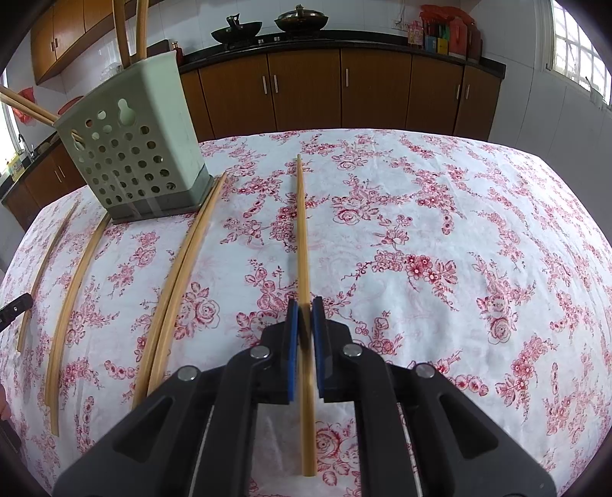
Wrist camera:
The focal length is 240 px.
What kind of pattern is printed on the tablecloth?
Red and pink flowers on white

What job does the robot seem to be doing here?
It seems to be picking up wooden sticks from the table, probably to put them in the green container.

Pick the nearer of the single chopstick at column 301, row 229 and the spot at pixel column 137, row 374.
The spot at pixel column 137, row 374

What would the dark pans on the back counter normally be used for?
Cooking food

